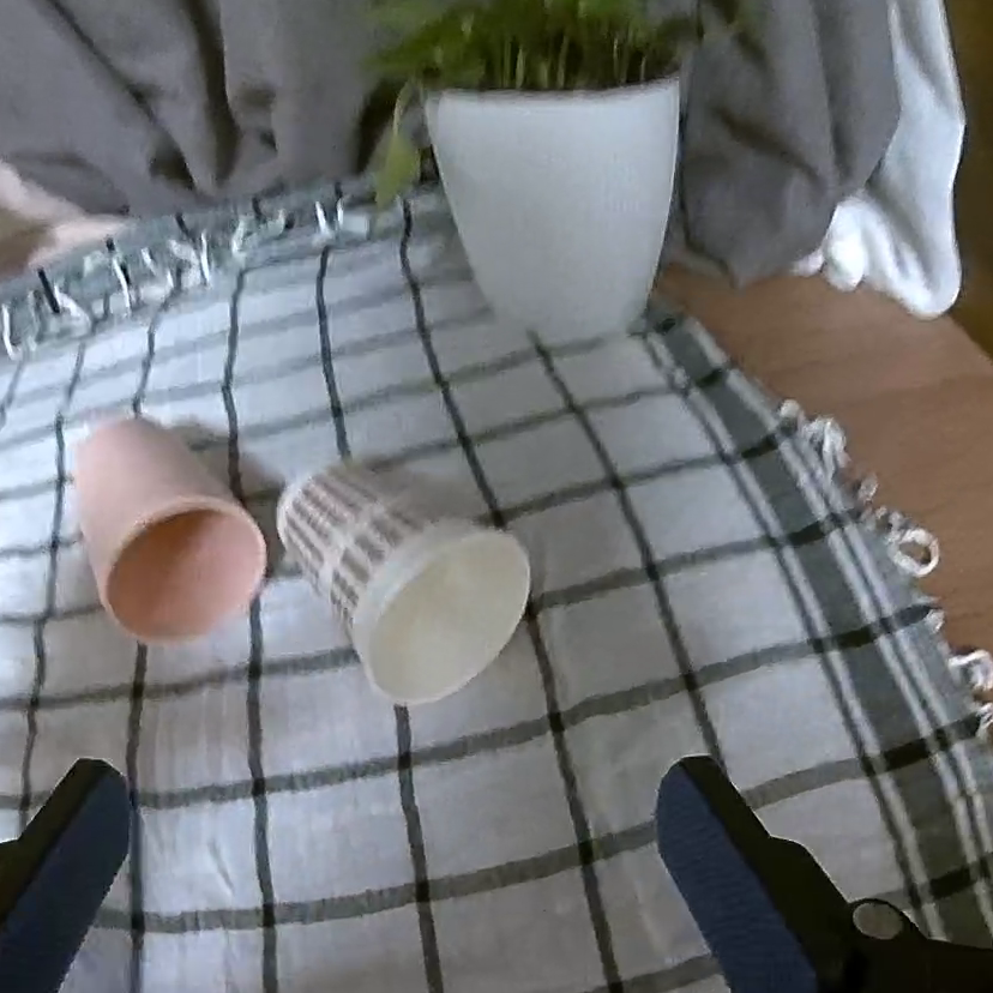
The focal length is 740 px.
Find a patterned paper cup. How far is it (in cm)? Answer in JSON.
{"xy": [431, 593], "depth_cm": 26.2}
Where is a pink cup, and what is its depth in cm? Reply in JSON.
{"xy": [178, 555], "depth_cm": 33.5}
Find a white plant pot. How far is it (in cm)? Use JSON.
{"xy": [558, 187], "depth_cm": 32.9}
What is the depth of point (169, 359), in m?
0.480
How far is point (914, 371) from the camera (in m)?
0.363
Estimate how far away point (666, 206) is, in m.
0.362
